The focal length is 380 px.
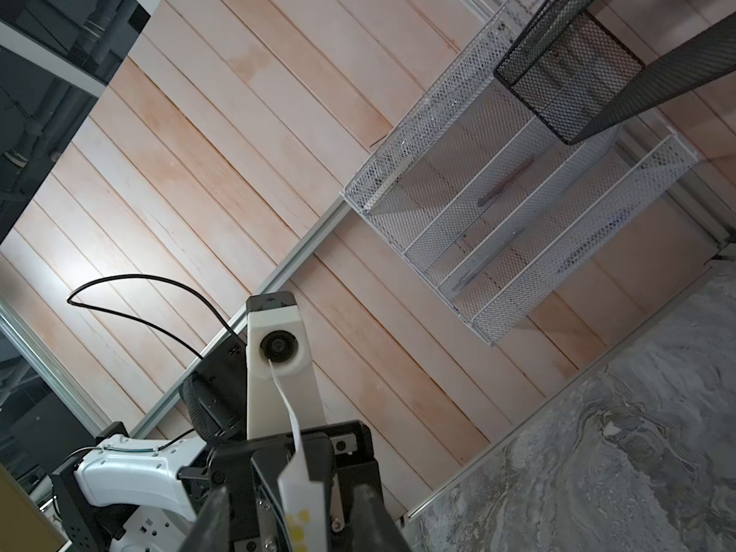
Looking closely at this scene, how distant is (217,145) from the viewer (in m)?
0.670

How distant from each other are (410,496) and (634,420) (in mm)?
375

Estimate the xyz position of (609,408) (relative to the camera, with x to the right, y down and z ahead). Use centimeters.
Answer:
(29.0, 15.5, 52.5)

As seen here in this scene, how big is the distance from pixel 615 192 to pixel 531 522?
412 millimetres

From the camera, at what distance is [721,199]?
2.096 feet

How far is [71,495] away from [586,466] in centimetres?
59.4

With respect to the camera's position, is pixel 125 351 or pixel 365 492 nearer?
pixel 365 492

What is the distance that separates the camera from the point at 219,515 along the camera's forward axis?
0.247 feet

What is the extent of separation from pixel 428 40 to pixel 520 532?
2.197ft

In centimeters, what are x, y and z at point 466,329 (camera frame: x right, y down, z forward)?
(15.9, 8.7, 68.5)

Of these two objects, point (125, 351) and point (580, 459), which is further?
point (125, 351)

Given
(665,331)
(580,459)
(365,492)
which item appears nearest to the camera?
(365,492)

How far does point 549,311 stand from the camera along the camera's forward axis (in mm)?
676

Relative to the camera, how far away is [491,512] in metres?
0.525

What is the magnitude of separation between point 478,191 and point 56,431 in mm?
943

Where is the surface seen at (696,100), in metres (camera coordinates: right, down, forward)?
(0.403, -0.203, 0.578)

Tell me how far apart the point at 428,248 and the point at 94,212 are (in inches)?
25.38

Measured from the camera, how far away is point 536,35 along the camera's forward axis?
1.562ft

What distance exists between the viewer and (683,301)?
1.906 ft

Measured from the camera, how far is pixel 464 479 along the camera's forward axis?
61.0 centimetres

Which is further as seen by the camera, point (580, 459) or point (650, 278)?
point (650, 278)

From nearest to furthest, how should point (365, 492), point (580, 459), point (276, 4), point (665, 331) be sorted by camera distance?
point (365, 492)
point (580, 459)
point (665, 331)
point (276, 4)

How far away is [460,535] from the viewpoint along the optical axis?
1.732 ft
